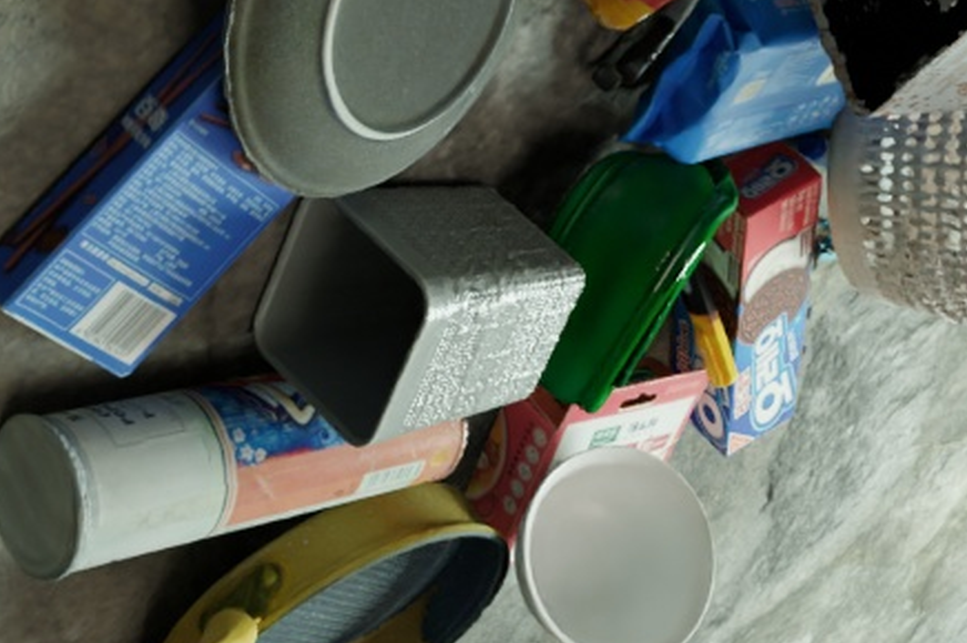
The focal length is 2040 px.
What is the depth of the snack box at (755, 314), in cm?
114.7
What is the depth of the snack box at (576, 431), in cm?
114.3
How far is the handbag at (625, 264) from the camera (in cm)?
101.6
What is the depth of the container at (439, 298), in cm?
92.7
